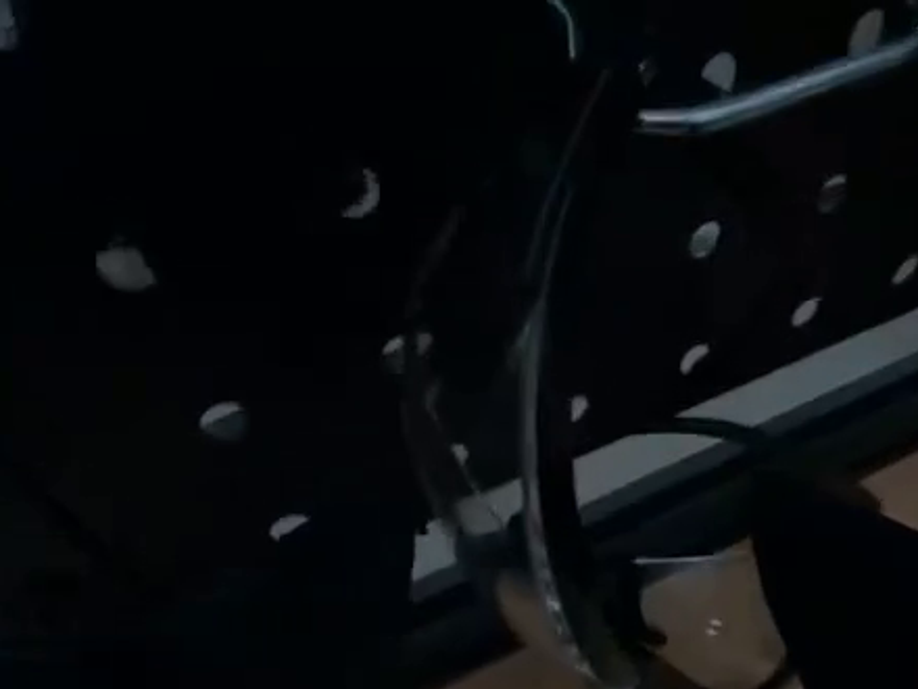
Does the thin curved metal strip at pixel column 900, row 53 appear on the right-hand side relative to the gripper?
Yes
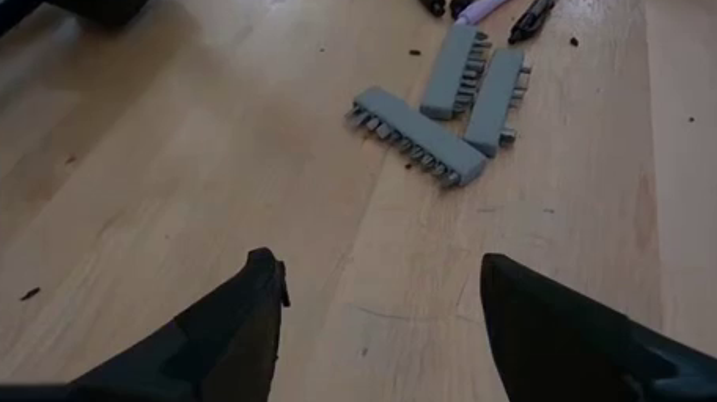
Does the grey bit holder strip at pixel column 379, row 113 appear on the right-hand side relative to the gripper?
Yes
